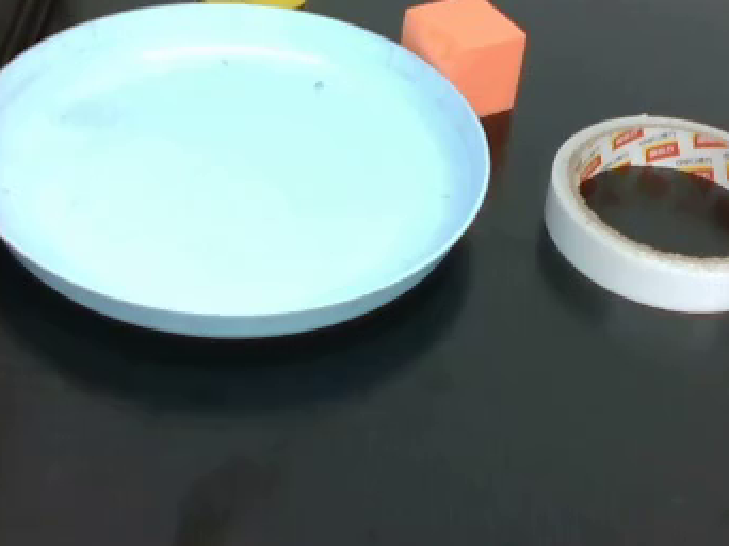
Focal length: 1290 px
(1) Seen from the camera, which is farther off, the spot at pixel (563, 416) or the spot at pixel (416, 184)? Answer in a sentence.
Solution: The spot at pixel (416, 184) is more distant.
(2) Does the spot at pixel (653, 114) appear closer to the camera than the spot at pixel (111, 263) in this picture? Write 1 for yes and 0 for no.
Solution: 0
(3) At what distance from the camera does the spot at pixel (425, 397) appear (cm)? Tell me briefly.
Solution: Roughly 42.7 cm from the viewpoint.
